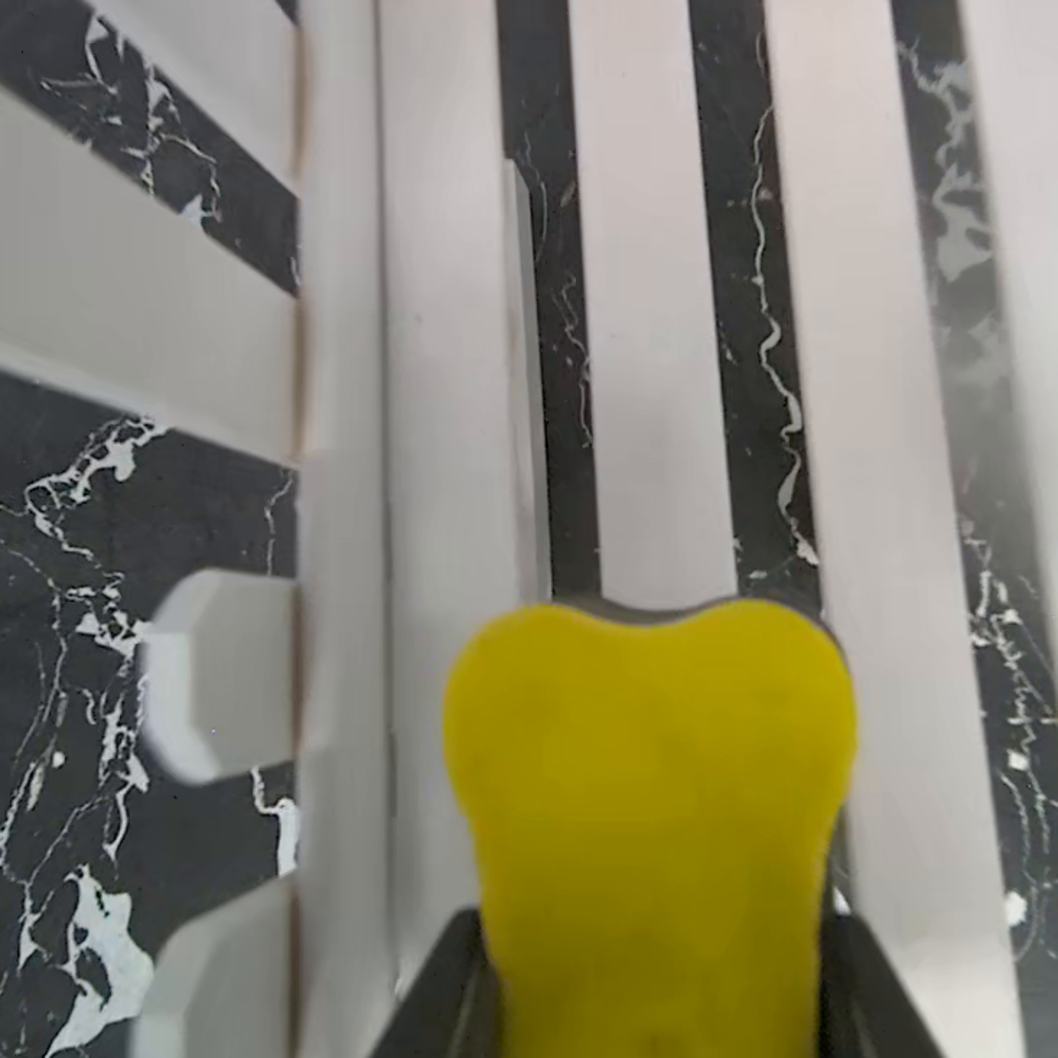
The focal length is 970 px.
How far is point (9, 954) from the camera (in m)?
0.268
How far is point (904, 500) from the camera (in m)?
0.136
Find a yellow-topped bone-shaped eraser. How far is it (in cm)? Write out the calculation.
Location: (644, 745)
Opposite edges: (488, 951), (817, 951)
Apparent size = 817 - 488 = 329 px
True size ≈ 2.8 cm
Distance = focal length · true size / apparent size = 970 · 2.8 / 329 = 8.3 cm
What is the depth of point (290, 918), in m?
0.118
